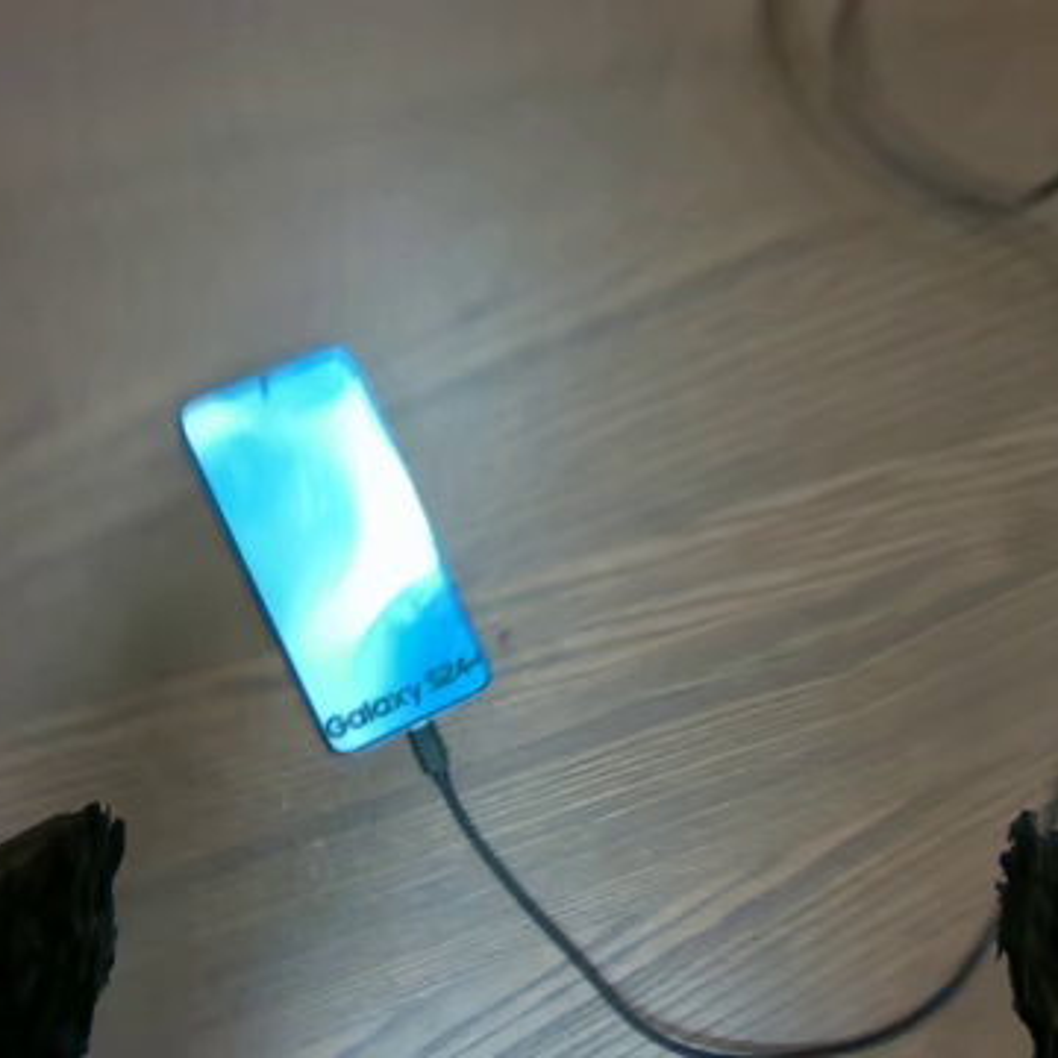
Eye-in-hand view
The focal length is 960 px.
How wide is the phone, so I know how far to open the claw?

7.5 centimetres

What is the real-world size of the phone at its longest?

15.7 centimetres

